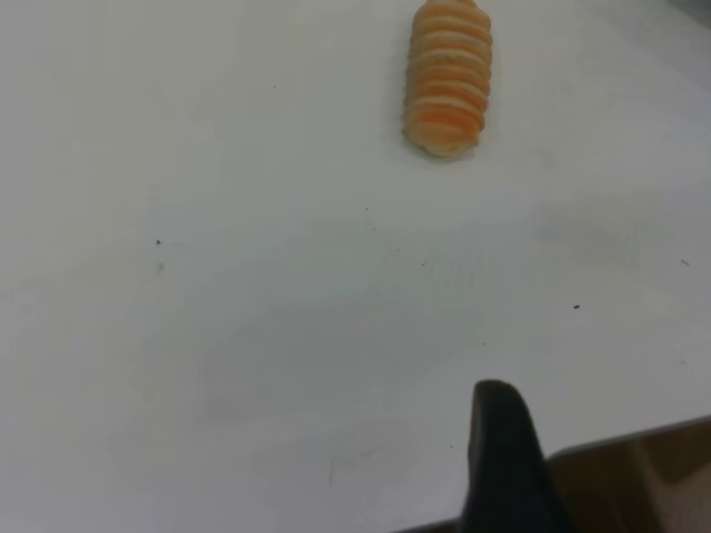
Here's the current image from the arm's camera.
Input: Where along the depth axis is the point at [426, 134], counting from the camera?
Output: 49.8 centimeters
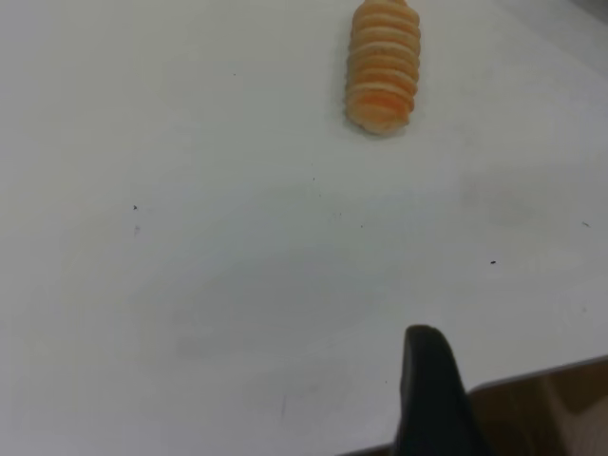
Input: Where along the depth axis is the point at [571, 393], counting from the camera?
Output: 41.8 centimeters
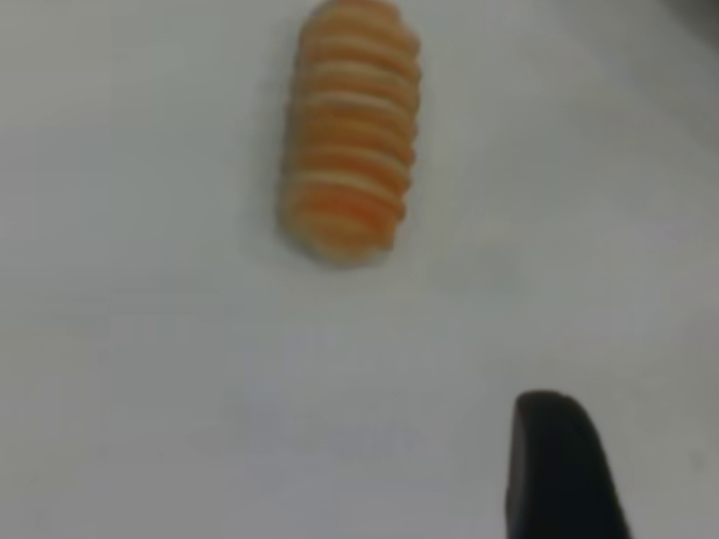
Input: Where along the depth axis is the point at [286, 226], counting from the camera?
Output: 50.9 centimeters
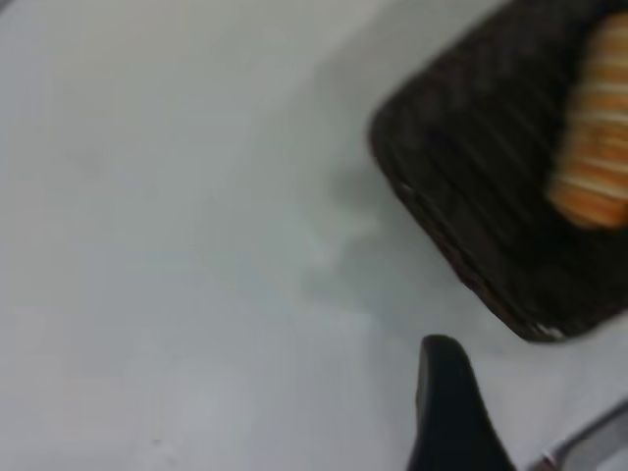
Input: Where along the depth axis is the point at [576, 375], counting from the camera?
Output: 47.2 centimeters
